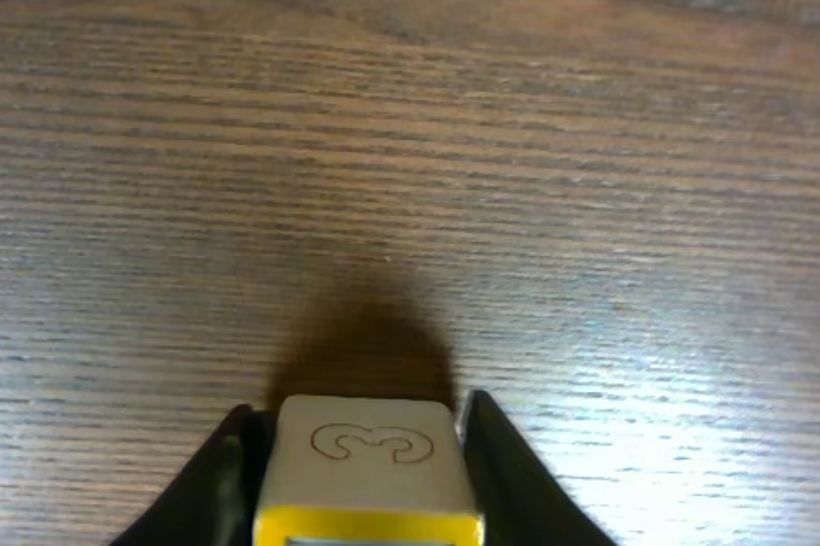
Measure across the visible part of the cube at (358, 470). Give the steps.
Actual span ~ 2.9 cm
Endpoints: (266, 470), (465, 470)
Span in pixels = 465 - 266 = 199 px
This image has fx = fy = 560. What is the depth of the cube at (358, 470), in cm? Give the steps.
Depth = focal length * actual span / span in pixels = 560 * 2.9 / 199 = 8.2 cm
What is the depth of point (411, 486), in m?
0.08
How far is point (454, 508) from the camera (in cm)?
7.3
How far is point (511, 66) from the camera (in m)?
0.09
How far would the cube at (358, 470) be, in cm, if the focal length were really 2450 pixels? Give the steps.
Depth = focal length * actual span / span in pixels = 2450 * 2.9 / 199 = 35.7 cm
